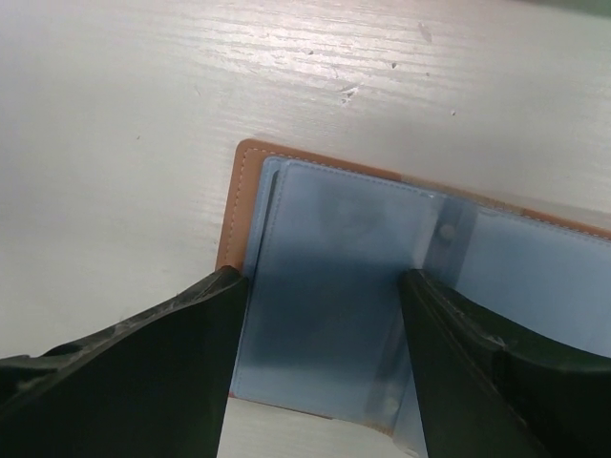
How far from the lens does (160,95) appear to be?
0.153 m

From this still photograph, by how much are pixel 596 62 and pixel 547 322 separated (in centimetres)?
8.9

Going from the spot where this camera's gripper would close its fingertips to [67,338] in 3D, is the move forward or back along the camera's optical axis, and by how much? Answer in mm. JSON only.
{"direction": "forward", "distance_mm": 38}

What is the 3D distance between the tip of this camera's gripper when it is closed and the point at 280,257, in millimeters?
19

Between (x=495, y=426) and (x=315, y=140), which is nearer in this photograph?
(x=495, y=426)

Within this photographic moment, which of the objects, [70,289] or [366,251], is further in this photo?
[70,289]

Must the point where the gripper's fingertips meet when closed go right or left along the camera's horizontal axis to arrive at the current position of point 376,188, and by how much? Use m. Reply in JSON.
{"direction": "right", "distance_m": 0.019}

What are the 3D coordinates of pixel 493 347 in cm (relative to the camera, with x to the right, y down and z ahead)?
(3.5, 2.2, 7.4)

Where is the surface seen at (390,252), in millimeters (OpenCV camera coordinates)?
(31, 8, 148)

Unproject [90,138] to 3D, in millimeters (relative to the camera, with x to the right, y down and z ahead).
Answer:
(-82, -35, 162)

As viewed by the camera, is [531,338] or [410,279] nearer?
[531,338]

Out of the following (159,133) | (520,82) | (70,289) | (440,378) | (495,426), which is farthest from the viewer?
(70,289)

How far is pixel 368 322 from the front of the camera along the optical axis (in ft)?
0.512

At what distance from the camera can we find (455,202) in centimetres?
14.3

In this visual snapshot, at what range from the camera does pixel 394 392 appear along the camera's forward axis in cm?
16.2

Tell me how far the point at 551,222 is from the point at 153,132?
14.9cm

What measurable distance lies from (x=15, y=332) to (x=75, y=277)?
44 millimetres

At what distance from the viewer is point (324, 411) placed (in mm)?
170

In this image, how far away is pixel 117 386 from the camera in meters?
0.063

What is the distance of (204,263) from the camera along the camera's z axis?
0.547ft

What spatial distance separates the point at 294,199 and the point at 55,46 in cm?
10.5

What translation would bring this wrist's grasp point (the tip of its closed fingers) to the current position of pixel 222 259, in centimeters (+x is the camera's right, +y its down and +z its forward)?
(-3.9, -0.6, 1.5)

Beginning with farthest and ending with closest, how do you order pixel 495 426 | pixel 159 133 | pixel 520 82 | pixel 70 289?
pixel 70 289, pixel 159 133, pixel 520 82, pixel 495 426

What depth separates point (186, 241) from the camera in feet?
0.543

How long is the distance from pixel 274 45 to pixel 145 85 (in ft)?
0.165

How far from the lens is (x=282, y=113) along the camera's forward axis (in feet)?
0.483

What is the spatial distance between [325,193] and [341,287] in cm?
3.6
